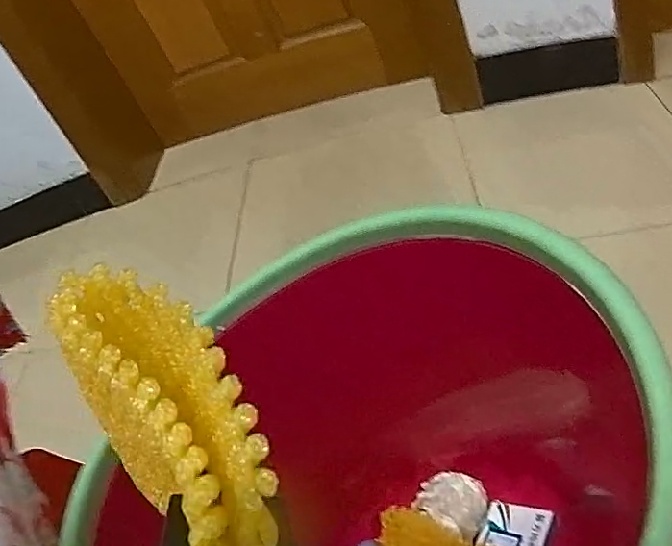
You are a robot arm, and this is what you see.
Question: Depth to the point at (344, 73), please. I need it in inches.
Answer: 58.4 in

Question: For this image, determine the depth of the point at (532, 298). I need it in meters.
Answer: 0.247 m

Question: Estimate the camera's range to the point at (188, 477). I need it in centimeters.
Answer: 9.3 cm

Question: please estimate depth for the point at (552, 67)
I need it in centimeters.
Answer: 123.0 cm

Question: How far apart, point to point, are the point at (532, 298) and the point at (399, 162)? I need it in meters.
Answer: 1.035 m

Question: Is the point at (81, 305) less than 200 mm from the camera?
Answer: Yep

